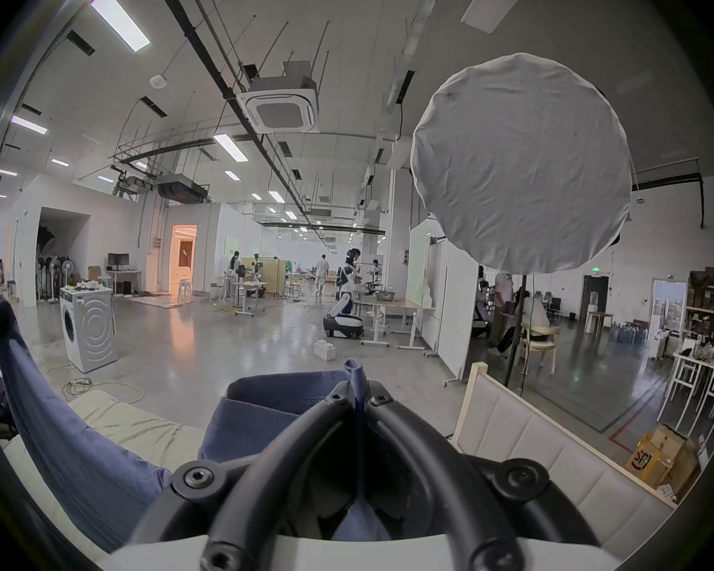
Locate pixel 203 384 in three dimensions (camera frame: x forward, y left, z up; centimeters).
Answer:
(184.9, 156.4, -99.7)

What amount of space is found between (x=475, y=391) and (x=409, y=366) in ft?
7.238

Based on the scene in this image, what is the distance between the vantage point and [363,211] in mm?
7270

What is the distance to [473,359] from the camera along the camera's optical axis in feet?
10.517

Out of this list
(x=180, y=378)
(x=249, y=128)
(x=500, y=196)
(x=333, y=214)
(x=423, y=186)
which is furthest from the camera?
(x=333, y=214)

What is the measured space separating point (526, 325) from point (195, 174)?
28.692 ft

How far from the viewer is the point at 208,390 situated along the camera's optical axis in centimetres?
176.3

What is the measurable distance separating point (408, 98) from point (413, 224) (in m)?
3.133

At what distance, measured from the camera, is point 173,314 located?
157.38 inches

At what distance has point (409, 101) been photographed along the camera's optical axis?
11.894 ft

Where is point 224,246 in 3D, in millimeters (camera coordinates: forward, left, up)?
(6352, 4141, 1217)

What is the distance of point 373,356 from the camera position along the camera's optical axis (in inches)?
125.58

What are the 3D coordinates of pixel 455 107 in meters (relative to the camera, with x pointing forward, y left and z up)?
(0.529, -0.305, 0.559)

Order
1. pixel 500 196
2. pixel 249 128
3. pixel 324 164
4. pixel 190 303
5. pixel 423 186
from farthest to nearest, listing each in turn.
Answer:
pixel 324 164 > pixel 190 303 > pixel 249 128 > pixel 423 186 > pixel 500 196

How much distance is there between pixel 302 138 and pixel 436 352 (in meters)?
6.369

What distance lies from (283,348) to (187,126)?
579.7cm

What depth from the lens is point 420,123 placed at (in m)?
0.645

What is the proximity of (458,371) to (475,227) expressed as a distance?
2.121m

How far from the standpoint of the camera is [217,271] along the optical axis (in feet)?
19.969

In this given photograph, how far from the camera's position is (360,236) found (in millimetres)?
7163

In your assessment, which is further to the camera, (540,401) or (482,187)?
(540,401)

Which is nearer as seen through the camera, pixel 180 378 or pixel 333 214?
pixel 180 378
